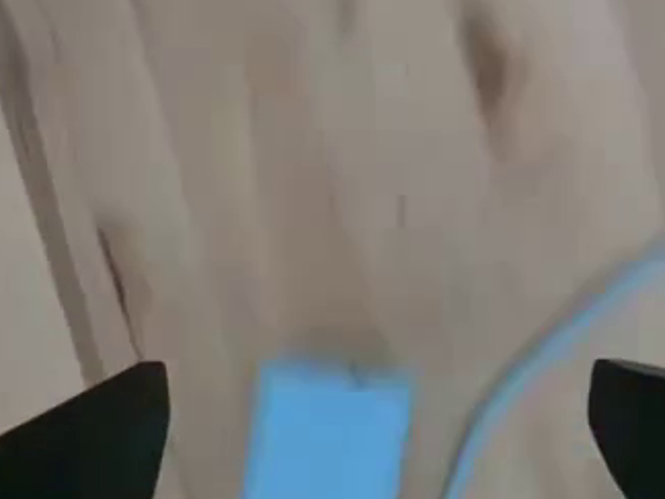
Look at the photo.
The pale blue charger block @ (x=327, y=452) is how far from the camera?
~6.2 inches.
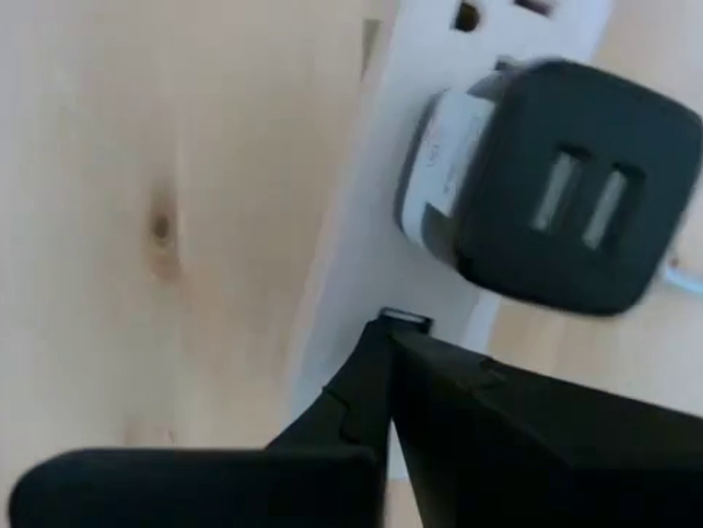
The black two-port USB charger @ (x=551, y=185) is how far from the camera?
~3.3 inches.
